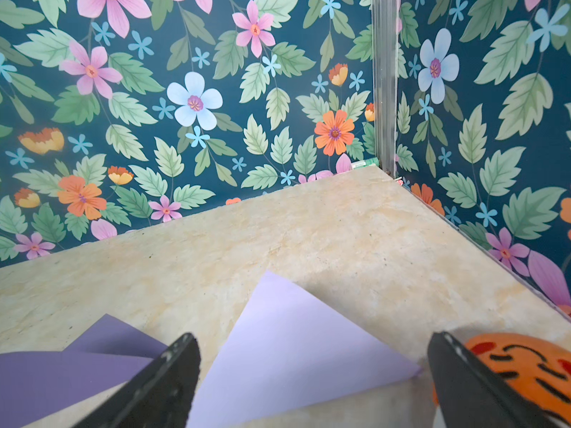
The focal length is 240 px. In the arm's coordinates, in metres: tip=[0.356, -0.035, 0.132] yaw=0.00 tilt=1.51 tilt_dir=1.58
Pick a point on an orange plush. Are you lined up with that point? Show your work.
Orange plush: at (549, 374)
Going straight down, the gripper lands: below the picture
Offset right in the picture ≈ 0.113 m
Offset up in the picture ≈ 0.010 m
Picture right, in the arm's axes = (cos(yaw), sin(yaw)) = (cos(0.00), sin(0.00)) = (1.000, 0.000)
Picture up, in the arm's axes = (-sin(yaw), cos(yaw)) = (0.000, 1.000)
Move = offset right × picture right + offset up × picture up = 0.113 × (1.000, 0.000) + 0.010 × (0.000, 1.000) = (0.113, 0.010) m
New position = tip + move = (0.356, -0.035) + (0.113, 0.010) = (0.469, -0.025) m
Distance to move = √(0.113² + 0.010²) = 0.113 m
Lined up (within 0.02 m)? 0.113 ≥ 0.02, so no
